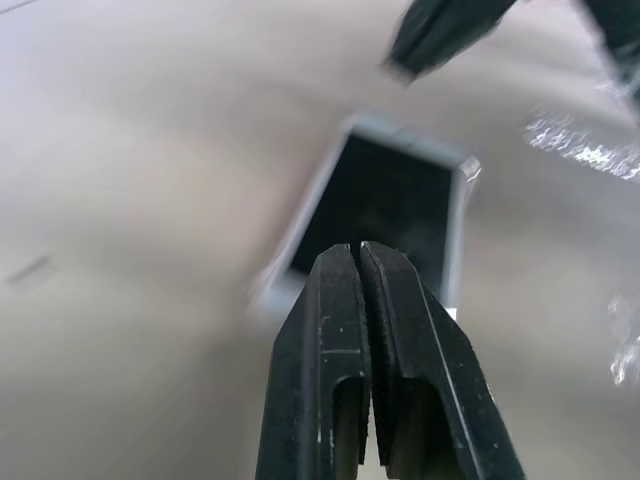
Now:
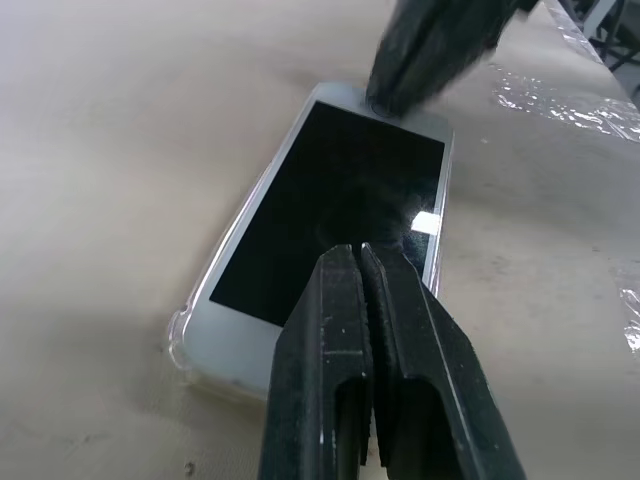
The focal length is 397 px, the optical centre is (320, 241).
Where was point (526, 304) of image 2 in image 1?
[519, 302]
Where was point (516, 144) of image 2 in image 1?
[535, 179]
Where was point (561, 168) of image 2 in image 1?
[571, 202]
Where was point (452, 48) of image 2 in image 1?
moved
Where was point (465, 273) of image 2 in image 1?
[474, 273]
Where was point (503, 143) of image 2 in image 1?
[523, 177]
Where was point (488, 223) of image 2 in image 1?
[499, 239]
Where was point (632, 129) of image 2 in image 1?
out of view
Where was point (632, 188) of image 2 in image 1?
[632, 225]
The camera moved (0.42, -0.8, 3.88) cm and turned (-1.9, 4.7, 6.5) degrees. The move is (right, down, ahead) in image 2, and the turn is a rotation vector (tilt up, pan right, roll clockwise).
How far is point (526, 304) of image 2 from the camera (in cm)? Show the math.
Same point in image 1: (519, 302)
Lens distortion: small
Without the rotation = (519, 302) rotated by (1.9, -4.7, -6.5) degrees = (484, 266)
Disparity in x = 484 - 526 = -42 px
Pixels from centre = 484 - 320 = 164 px
Depth = (focal length × move right - pixels from centre × move ahead) / disparity = (397 × 0.42 - 164 × 3.88) / (-42) = (166.74 - 636.32) / (-42) = -469.58 / (-42) = 11.2 cm
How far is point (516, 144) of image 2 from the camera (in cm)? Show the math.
Same point in image 1: (535, 179)
Lens distortion: small
Without the rotation = (535, 179) rotated by (1.9, -4.7, -6.5) degrees = (487, 147)
Disparity in x = 487 - 516 = -29 px
Pixels from centre = 487 - 320 = 167 px
Depth = (focal length × move right - pixels from centre × move ahead) / disparity = (397 × 0.42 - 167 × 3.88) / (-29) = (166.74 - 647.96) / (-29) = -481.22 / (-29) = 16.6 cm
